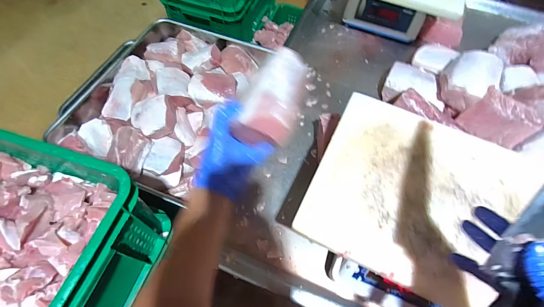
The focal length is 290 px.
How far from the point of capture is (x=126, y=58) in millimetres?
1062

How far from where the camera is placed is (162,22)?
114.7 cm

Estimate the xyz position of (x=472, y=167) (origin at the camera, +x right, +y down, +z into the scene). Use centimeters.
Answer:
(35.1, 2.4, 50.3)

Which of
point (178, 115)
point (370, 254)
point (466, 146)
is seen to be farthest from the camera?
point (178, 115)

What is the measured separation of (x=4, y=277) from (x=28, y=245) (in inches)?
2.09

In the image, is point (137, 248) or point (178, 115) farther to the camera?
point (178, 115)

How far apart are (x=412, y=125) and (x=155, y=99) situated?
716 millimetres

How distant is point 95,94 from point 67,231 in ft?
2.240

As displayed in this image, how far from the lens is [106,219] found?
1.433ft

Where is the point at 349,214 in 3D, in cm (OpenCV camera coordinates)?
(12.3, 9.6, 45.5)

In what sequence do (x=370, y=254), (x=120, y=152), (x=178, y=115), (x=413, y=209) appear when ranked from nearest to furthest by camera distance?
(x=370, y=254)
(x=413, y=209)
(x=120, y=152)
(x=178, y=115)

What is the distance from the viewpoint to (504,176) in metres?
0.490

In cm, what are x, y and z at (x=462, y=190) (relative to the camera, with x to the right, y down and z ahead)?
(32.2, 6.2, 48.4)

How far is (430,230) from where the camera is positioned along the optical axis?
445mm

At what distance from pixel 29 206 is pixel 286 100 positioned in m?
0.469

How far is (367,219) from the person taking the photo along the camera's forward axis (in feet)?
1.481

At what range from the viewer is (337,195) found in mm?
471

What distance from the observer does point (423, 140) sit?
0.527 meters

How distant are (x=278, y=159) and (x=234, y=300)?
2.805 feet

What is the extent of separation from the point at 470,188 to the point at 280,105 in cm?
37.0

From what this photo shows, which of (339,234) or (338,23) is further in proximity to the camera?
(338,23)

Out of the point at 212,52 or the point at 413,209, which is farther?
the point at 212,52

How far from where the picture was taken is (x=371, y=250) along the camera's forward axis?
42.8 centimetres
